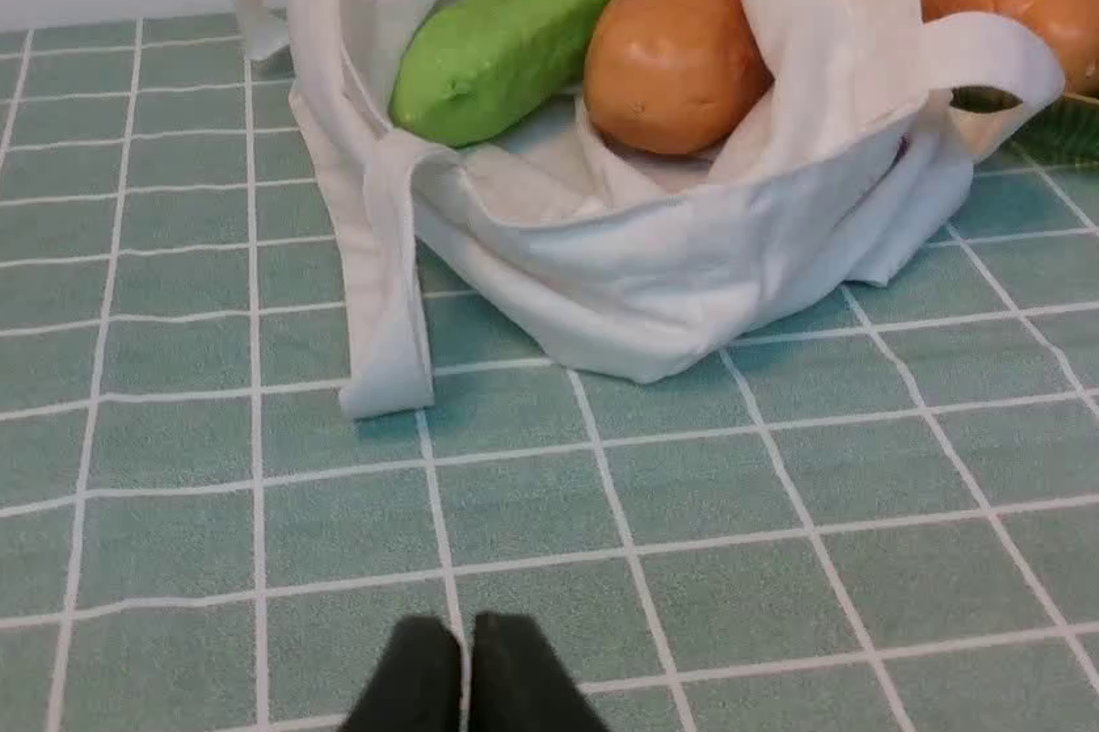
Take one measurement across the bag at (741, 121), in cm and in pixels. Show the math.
Real size ≈ 23.6 cm
Edges: (316, 174), (1062, 82)
Size in the image = √((1062 - 316)² + (174 - 82)²) = 752 px
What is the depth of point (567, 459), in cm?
32.4
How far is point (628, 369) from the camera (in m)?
0.338
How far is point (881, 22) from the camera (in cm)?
35.6
